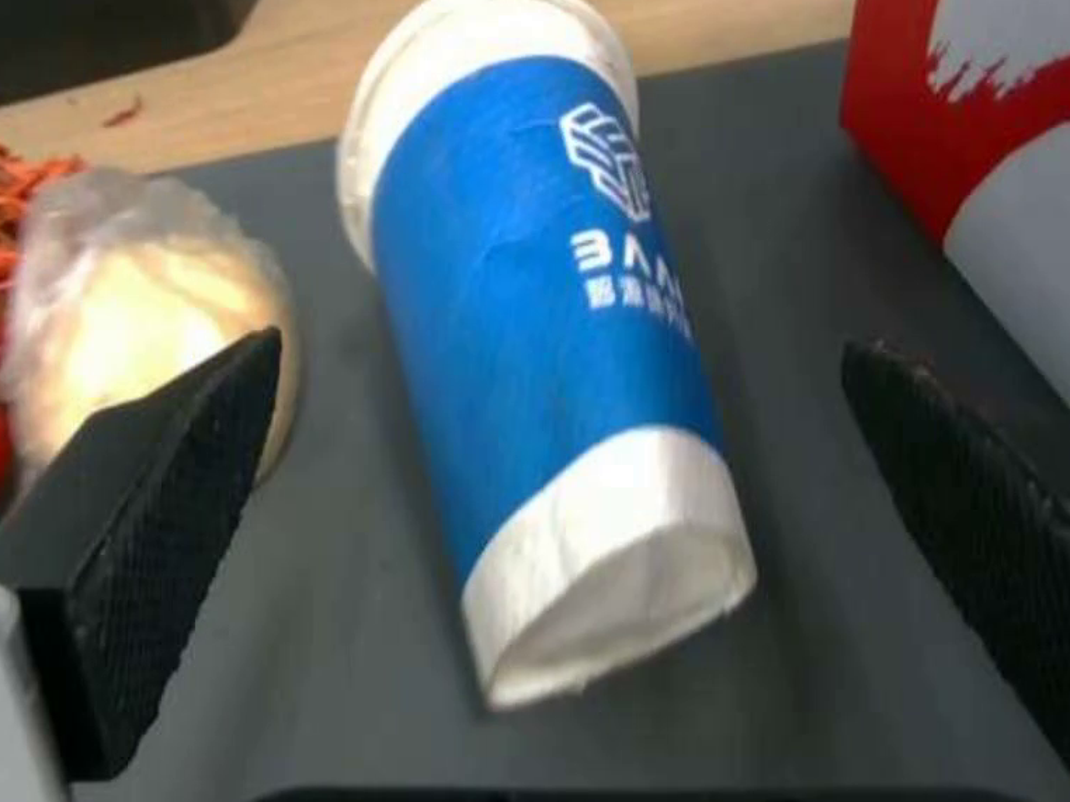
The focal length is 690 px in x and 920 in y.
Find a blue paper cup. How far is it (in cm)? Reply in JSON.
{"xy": [542, 349], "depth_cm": 13.5}
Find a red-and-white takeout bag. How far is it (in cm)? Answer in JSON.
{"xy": [1034, 94], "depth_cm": 14.3}
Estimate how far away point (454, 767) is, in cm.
15.0
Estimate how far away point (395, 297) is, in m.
0.167
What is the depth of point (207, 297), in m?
0.198
